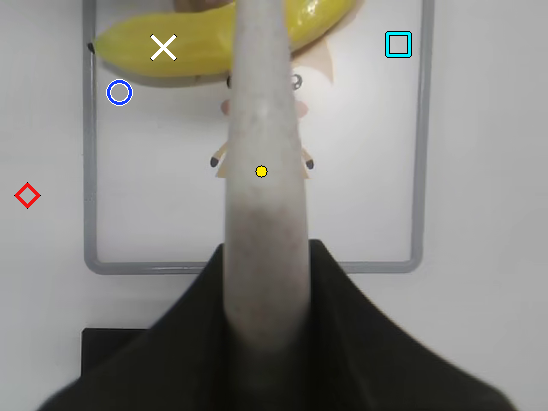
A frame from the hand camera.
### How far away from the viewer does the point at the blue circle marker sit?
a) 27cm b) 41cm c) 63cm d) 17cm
a)

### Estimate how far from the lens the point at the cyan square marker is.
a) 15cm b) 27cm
b)

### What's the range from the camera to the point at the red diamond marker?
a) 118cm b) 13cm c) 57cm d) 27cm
d)

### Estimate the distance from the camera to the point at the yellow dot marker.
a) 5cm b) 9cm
b)

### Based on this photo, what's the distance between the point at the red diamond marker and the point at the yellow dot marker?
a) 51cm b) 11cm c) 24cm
c)

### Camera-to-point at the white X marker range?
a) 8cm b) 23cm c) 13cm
b)

